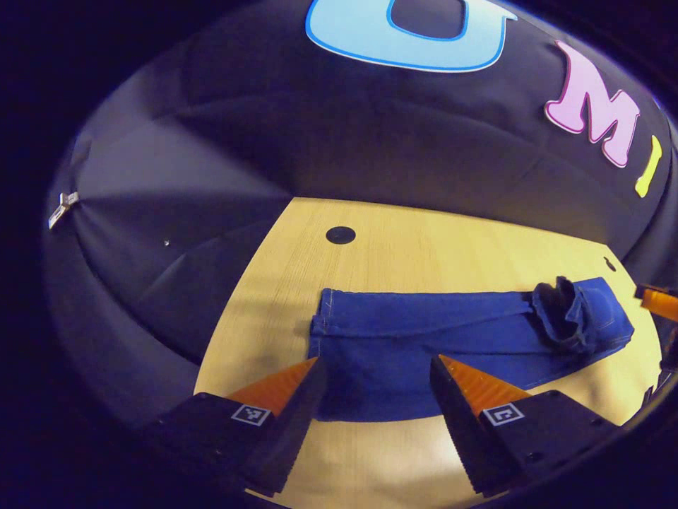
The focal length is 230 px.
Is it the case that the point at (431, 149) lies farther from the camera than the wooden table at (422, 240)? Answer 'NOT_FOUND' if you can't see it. no
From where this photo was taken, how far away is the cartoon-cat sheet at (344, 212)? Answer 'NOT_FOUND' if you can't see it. NOT_FOUND
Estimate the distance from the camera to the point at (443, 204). About 0.442 metres.
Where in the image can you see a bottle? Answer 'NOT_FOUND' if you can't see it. NOT_FOUND
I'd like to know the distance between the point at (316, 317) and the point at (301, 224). Approximately 0.233 metres.
